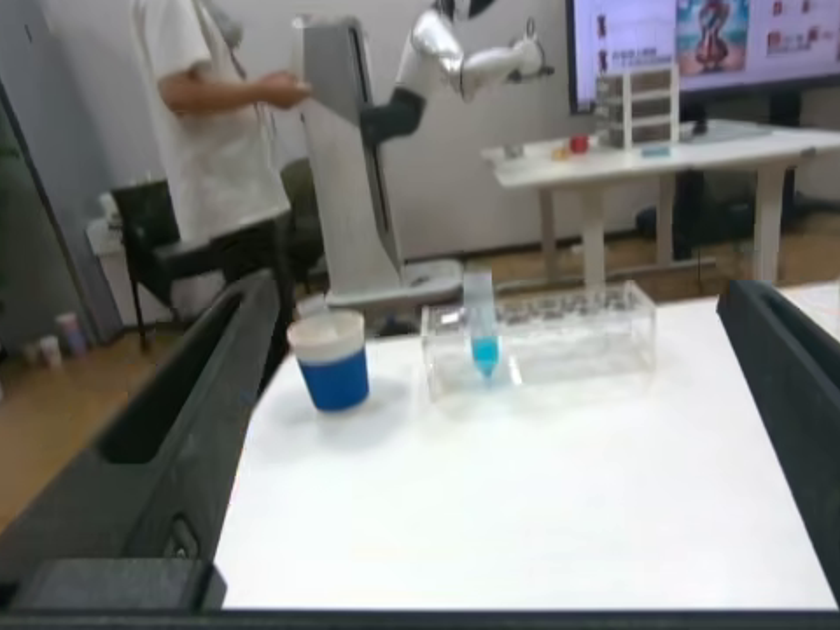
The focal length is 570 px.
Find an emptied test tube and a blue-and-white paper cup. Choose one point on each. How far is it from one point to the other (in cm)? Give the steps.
Emptied test tube: pixel (476, 280), depth ≈ 55.8 cm
Blue-and-white paper cup: pixel (326, 335), depth ≈ 58.2 cm
Difference across the image ≈ 16.3 cm
Depth difference = 58.2 - 55.8 = 2.4 cm
Distance = sqrt(difference across the image^2 + depth difference^2) = sqrt(16.3^2 + 2.4^2) = 16.5 cm
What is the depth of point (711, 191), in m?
3.410
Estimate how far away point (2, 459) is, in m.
2.047
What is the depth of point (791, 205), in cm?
325.6
